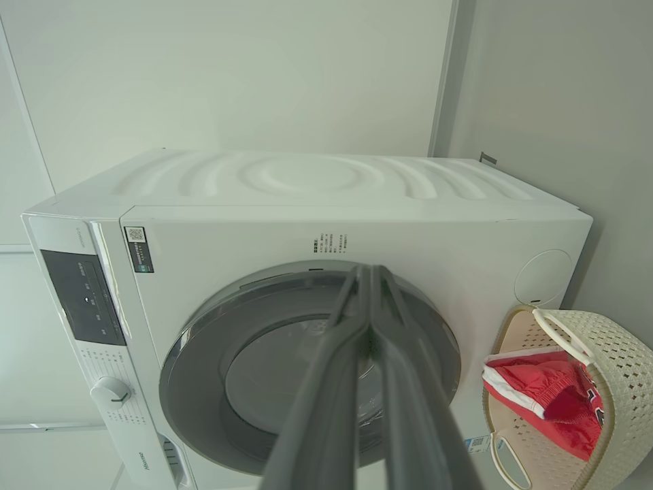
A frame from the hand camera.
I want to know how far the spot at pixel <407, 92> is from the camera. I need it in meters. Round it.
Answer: About 0.94 metres
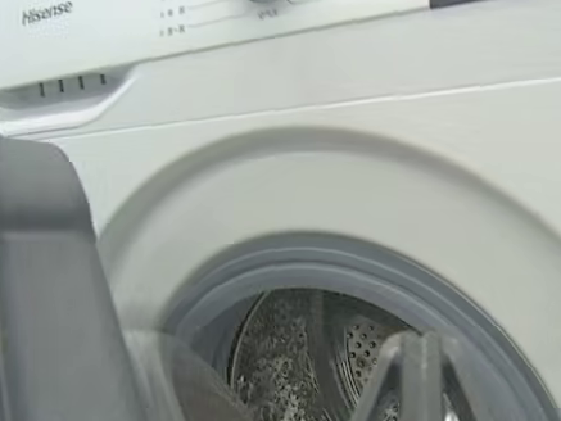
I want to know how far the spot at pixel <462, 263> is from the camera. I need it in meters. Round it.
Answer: About 0.29 metres
